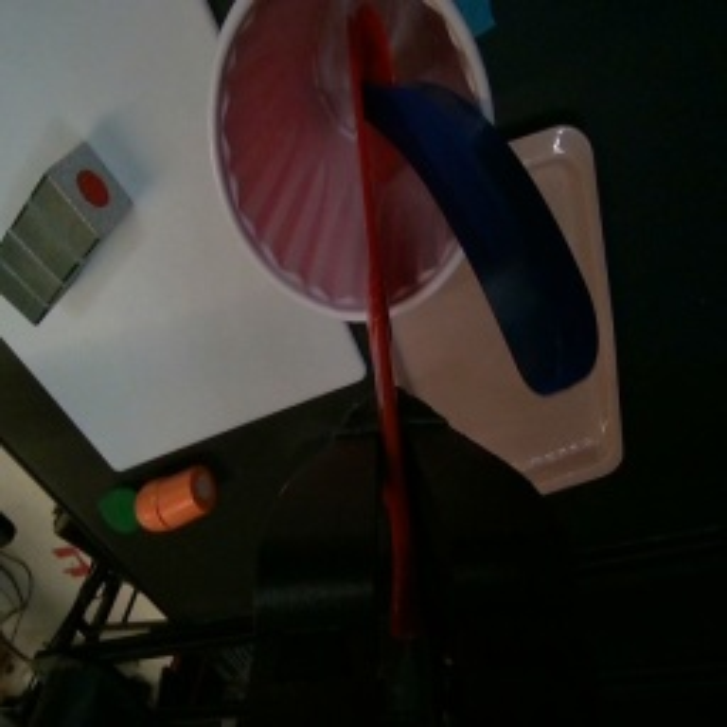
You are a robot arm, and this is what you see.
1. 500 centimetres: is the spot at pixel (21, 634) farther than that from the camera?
nope
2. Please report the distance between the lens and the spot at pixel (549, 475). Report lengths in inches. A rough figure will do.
14 inches, roughly.
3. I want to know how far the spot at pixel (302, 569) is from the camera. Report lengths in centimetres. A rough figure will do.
It's 7 centimetres away.
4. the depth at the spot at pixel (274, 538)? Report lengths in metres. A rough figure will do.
Looks like 0.08 metres.
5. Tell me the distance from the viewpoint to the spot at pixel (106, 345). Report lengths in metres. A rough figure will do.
0.36 metres.
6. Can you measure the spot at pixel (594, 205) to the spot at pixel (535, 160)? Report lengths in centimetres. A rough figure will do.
4 centimetres
